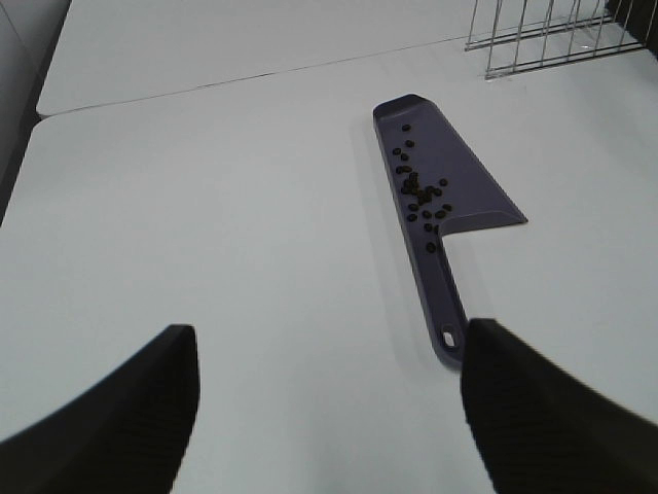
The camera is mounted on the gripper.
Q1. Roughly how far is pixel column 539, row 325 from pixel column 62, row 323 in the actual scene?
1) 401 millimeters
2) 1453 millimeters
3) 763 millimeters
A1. 1

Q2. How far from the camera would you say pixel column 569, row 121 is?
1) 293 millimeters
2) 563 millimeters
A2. 2

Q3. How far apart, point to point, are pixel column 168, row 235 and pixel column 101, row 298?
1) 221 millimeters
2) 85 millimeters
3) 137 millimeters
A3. 2

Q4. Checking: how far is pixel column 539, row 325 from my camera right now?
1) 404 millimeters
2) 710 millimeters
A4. 1

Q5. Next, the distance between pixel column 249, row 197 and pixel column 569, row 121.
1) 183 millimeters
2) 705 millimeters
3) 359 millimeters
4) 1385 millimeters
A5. 3

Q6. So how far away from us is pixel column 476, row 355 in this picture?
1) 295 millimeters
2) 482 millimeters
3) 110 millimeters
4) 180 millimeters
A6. 3

